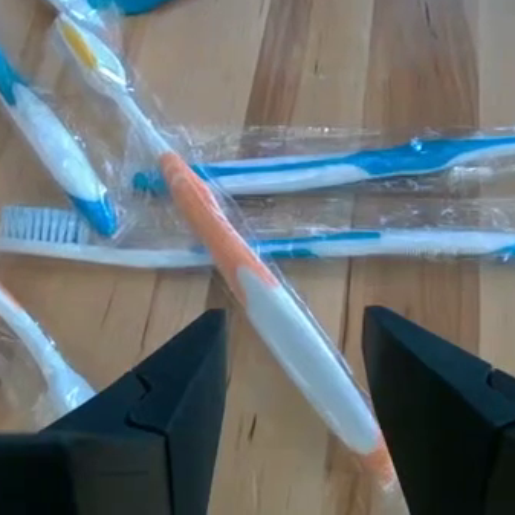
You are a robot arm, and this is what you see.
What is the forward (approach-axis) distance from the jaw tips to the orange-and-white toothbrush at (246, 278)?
About 39 mm.
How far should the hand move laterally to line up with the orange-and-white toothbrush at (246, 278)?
13 mm left.
